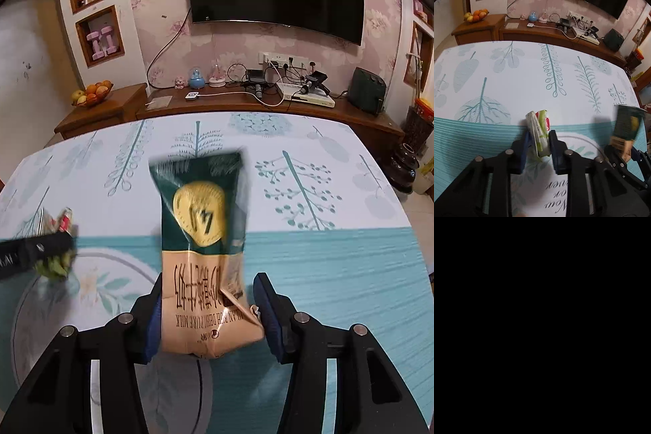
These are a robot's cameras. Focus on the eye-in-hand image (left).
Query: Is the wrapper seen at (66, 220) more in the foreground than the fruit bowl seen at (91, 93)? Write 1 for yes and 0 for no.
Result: 1
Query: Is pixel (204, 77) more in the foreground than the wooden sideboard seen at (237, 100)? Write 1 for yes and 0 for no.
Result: 0
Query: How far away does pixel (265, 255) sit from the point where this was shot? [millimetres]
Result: 142 millimetres or so.
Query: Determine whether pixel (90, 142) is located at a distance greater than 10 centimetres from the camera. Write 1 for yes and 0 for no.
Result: 1
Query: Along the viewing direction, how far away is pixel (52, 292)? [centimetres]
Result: Around 12.6 centimetres.
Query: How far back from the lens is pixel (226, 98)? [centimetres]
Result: I'd say 107.8 centimetres.
